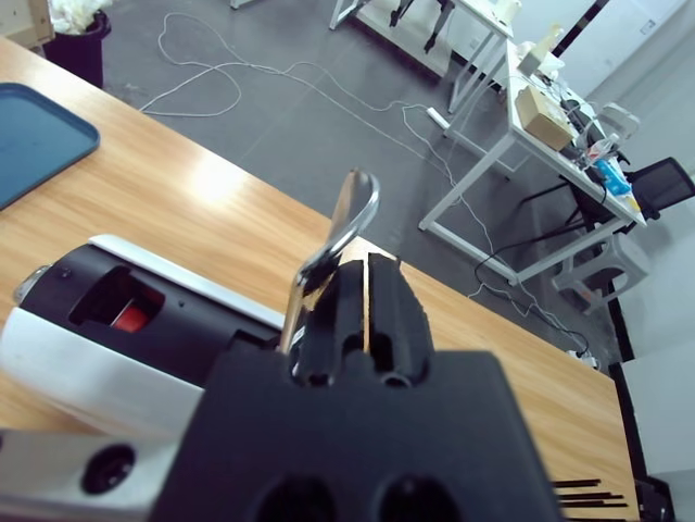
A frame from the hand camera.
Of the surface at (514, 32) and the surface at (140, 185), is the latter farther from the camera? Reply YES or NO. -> NO
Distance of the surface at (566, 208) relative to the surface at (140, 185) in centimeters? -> 341
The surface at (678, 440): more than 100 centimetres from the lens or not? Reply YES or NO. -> YES
